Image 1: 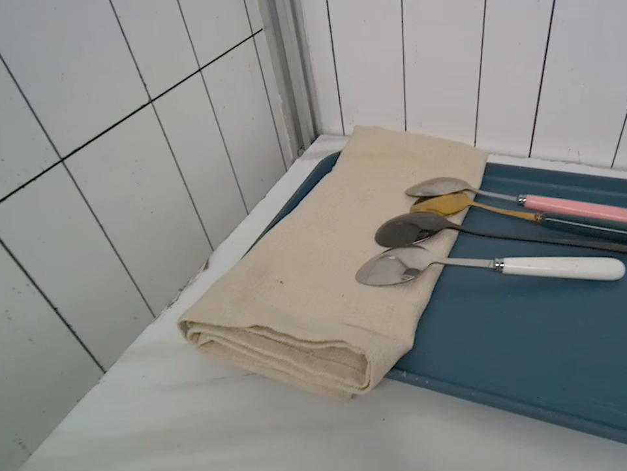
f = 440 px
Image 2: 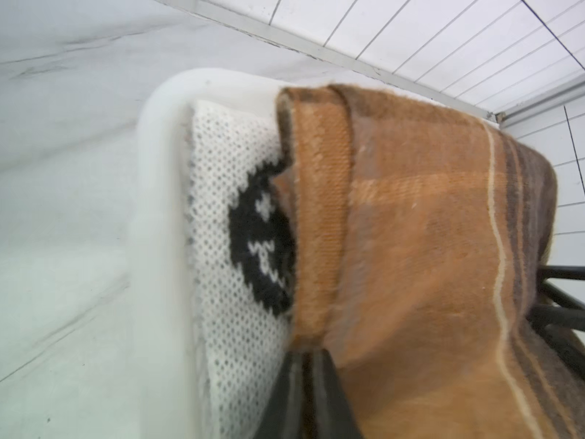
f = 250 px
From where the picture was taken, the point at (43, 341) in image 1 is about thirty-four centimetres away.
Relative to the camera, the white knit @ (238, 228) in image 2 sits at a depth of eight centimetres.
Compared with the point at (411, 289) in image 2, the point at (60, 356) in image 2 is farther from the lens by four centimetres.
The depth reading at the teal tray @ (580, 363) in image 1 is twenty-four centimetres.
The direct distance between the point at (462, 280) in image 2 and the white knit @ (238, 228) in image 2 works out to ten centimetres.
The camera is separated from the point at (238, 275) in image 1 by thirty centimetres.
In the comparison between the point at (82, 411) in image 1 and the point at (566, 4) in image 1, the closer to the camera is the point at (82, 411) in image 1.
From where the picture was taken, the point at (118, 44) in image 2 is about nineteen centimetres away.
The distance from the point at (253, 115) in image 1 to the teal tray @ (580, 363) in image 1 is thirty-nine centimetres.
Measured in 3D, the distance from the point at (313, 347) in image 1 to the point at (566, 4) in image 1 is thirty-five centimetres.
